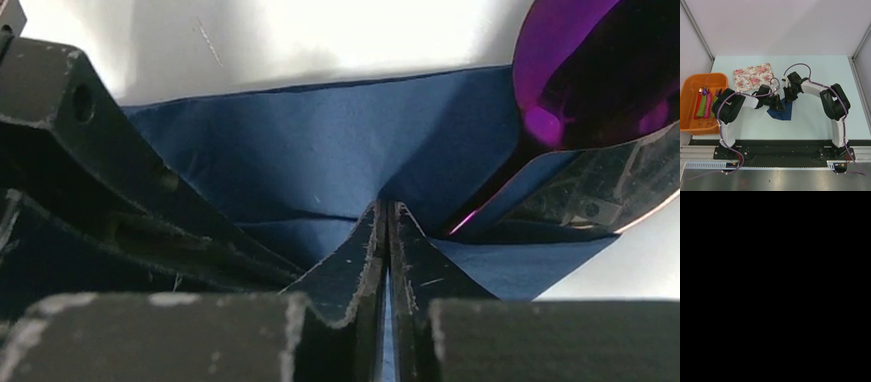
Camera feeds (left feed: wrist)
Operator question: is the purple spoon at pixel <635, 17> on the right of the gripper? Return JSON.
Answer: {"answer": true}
